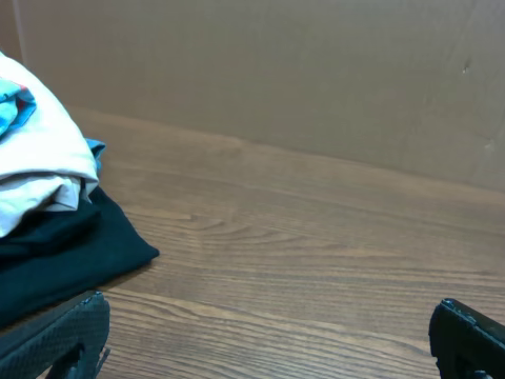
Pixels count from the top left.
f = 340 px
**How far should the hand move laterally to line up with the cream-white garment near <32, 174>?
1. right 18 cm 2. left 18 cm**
2. left 18 cm

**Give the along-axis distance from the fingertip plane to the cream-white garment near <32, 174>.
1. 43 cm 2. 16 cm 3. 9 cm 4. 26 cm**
2. 16 cm

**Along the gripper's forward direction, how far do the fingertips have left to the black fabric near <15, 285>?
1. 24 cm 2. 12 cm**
2. 12 cm

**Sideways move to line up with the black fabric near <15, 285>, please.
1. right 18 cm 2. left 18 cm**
2. left 18 cm

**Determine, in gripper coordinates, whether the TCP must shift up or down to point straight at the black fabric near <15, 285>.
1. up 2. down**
2. down

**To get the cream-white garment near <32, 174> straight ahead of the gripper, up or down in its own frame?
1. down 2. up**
1. down

